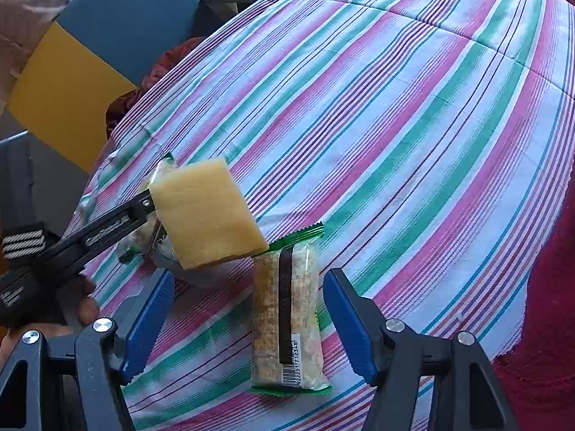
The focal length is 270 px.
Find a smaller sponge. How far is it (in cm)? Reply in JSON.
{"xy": [204, 214], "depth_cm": 16.8}
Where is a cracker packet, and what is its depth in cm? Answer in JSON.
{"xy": [286, 354], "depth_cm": 13.6}
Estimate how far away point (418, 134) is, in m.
0.166
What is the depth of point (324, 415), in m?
0.124
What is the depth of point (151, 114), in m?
0.405
